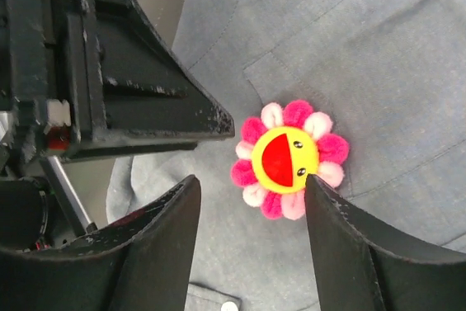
In camera coordinates, the pale button seen at (x=230, y=309) has a depth of 211 millimetres.
The lateral move that lines the hand up with the pale button seen at (x=230, y=309) is 16 millimetres left.
For the fingers to line up with the round plush flower brooch, the hand should shift 21 millimetres right.
